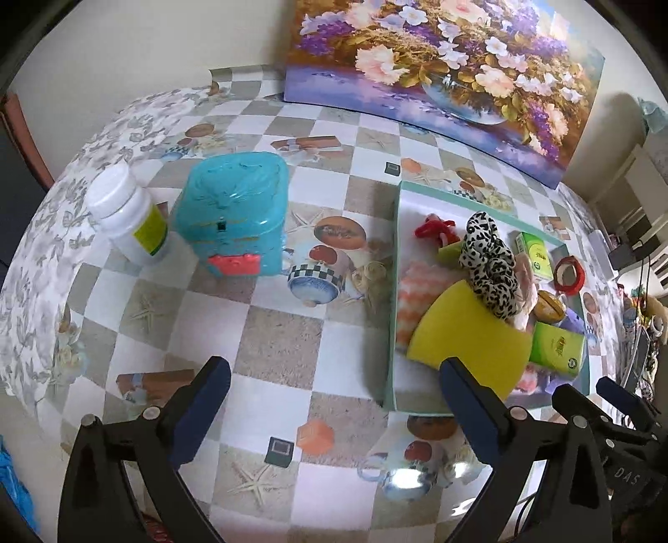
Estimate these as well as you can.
- Which sits closer to the camera, the surface at (340, 137) or the surface at (469, 227), in this frame?
[A] the surface at (340, 137)
[B] the surface at (469, 227)
- B
- Which sits closer to the camera, the surface at (404, 249) or the surface at (456, 456), in this frame?
[A] the surface at (404, 249)
[B] the surface at (456, 456)
- B
- Which sits closer to the camera, the surface at (453, 147) or the surface at (346, 289), in this frame?
[A] the surface at (346, 289)
[B] the surface at (453, 147)
- A
- Does the surface at (424, 85) lie beyond 10 cm of the camera?
[A] No
[B] Yes
- B
- Determine the distance from the surface at (424, 85) to the surface at (340, 137).
[A] 12.9 cm
[B] 27.1 cm
[C] 18.7 cm
- C
